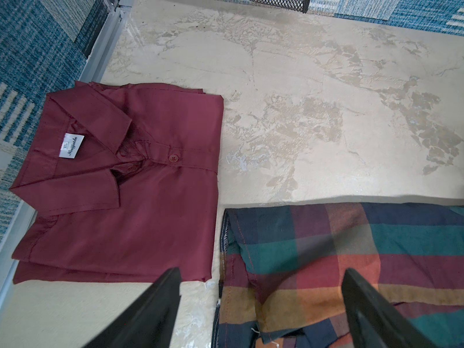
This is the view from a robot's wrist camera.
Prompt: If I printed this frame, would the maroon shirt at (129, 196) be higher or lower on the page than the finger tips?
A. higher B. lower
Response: A.

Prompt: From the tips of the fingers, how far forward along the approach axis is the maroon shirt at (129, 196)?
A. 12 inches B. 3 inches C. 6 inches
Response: C.

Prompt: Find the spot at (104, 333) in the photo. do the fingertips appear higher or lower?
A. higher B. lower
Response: A.

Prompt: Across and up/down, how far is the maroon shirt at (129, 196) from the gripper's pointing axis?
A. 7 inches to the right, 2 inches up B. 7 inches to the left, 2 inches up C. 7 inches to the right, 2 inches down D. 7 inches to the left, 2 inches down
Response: D.

